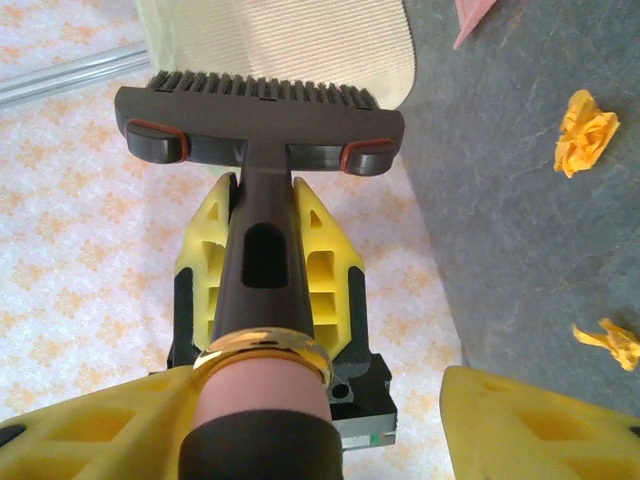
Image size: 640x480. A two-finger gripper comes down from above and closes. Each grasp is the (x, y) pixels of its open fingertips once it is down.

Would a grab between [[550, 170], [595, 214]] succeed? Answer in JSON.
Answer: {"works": false, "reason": "misses"}

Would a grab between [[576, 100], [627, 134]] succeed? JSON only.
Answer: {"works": true}

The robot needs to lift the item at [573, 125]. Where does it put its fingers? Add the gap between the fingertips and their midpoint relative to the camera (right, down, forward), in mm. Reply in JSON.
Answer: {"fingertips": [[562, 183], [626, 80]], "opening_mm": 87, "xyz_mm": [167, -61, 243]}

